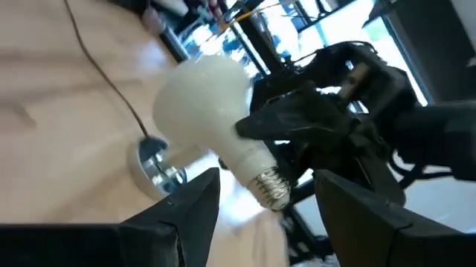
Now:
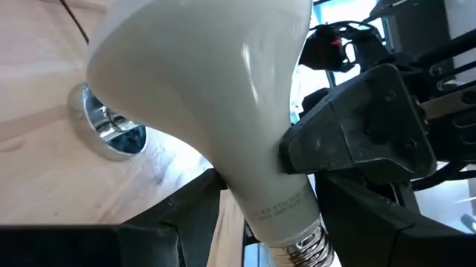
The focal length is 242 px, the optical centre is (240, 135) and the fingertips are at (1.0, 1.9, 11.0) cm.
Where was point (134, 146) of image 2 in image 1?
[179, 187]
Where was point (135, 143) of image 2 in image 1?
[180, 185]
